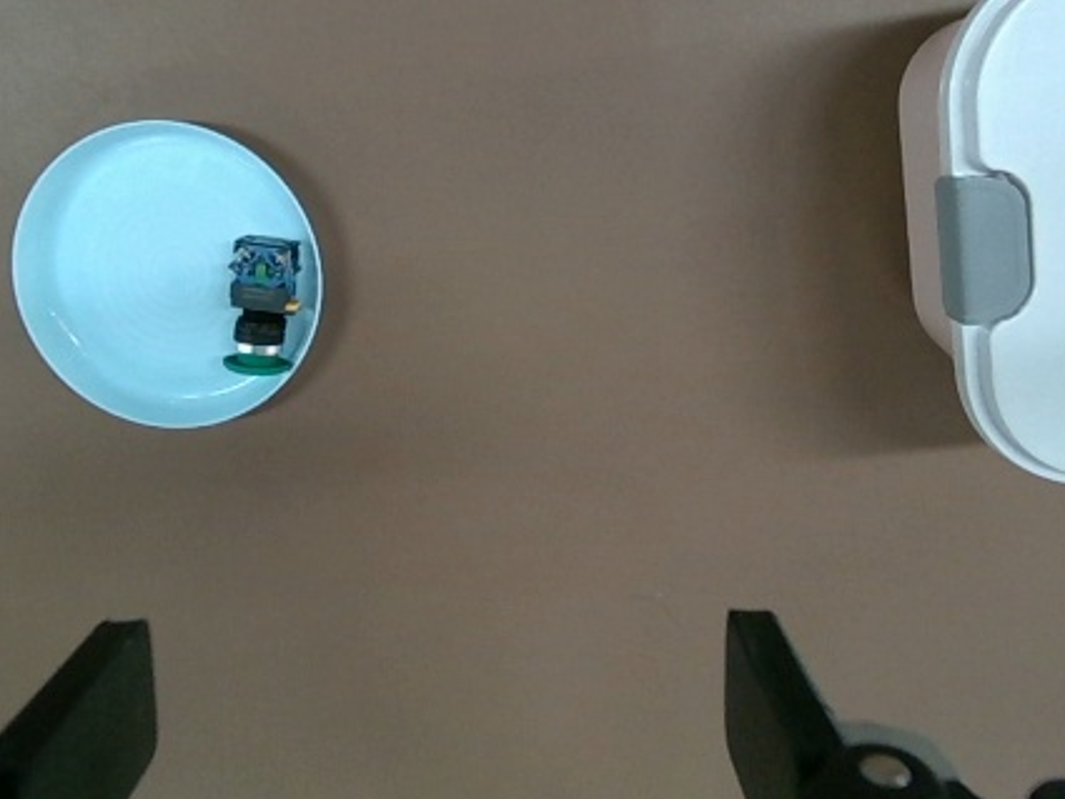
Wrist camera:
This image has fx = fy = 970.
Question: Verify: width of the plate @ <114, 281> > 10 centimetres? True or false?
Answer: true

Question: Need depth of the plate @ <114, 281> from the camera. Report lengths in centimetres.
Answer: Estimated at 59.1 centimetres.

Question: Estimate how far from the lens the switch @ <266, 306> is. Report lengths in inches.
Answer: It's roughly 21.8 inches from the lens.

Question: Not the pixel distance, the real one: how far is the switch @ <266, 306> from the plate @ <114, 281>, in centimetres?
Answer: Approximately 11.0 centimetres.

